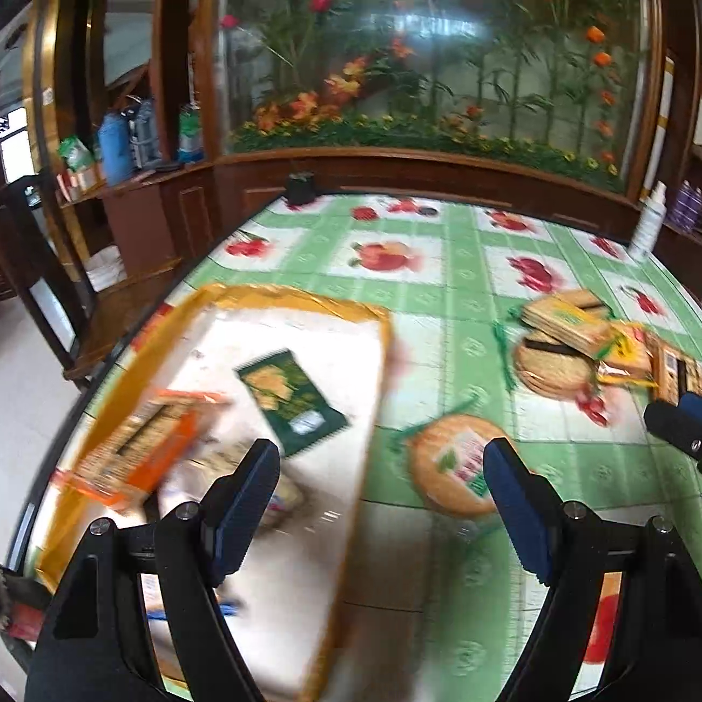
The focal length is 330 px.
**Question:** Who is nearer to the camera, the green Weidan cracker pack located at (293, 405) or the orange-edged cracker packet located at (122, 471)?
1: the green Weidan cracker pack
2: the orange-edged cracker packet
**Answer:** 2

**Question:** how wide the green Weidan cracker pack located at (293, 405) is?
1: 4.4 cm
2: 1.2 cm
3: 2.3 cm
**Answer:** 1

